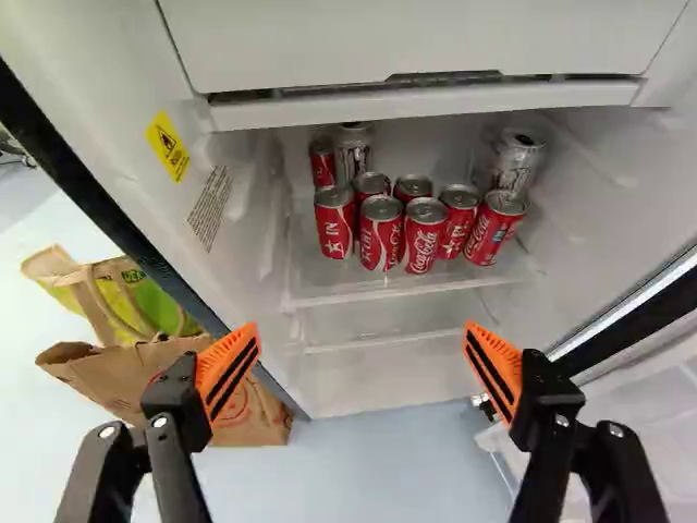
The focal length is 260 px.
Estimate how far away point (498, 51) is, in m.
0.167
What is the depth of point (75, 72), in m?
0.095
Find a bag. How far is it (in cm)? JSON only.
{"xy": [126, 309], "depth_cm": 64.4}
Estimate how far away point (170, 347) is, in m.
0.417
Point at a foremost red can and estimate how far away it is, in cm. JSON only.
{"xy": [502, 209], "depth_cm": 33.4}
